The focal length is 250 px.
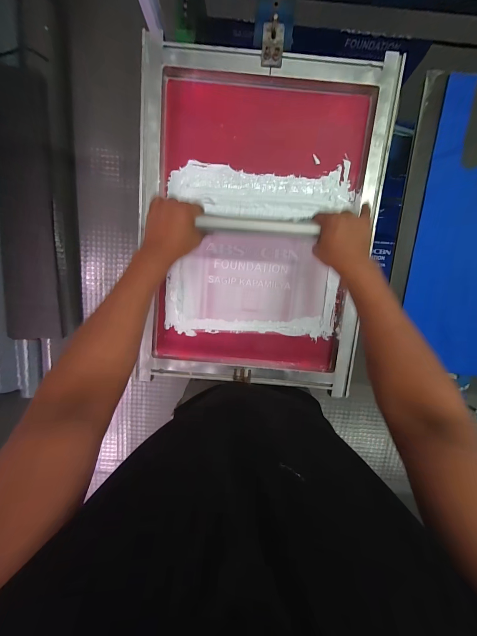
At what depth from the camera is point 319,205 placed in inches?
20.18

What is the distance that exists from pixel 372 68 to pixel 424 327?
548 mm

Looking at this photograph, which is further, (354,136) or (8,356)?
(8,356)

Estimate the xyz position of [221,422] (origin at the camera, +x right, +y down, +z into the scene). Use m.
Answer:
(-0.035, 0.210, 0.503)

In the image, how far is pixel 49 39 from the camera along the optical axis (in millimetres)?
1109

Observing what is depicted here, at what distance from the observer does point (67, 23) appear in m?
1.108

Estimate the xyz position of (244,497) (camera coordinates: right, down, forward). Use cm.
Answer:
(1.1, 32.1, 45.0)

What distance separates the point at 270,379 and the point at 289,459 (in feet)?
0.547

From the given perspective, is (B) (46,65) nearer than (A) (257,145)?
No

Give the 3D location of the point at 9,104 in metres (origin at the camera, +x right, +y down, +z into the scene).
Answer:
(-0.994, -0.925, 1.092)

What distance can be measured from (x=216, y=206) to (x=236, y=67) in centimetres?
24.3

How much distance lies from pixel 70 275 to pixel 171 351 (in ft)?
3.504

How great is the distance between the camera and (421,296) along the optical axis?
0.615 m

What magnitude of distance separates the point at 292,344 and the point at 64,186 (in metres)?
1.356

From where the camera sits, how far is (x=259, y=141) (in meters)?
0.504

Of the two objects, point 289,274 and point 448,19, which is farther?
point 448,19

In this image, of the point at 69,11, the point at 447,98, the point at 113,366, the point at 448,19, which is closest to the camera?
the point at 113,366

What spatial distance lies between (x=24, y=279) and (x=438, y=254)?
1.655 m

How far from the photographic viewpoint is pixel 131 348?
0.354 m

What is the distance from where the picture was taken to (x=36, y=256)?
1.220 m

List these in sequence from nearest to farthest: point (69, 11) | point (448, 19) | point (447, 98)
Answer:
point (447, 98)
point (448, 19)
point (69, 11)

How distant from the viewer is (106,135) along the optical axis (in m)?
1.291

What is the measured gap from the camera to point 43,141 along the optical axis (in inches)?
45.67
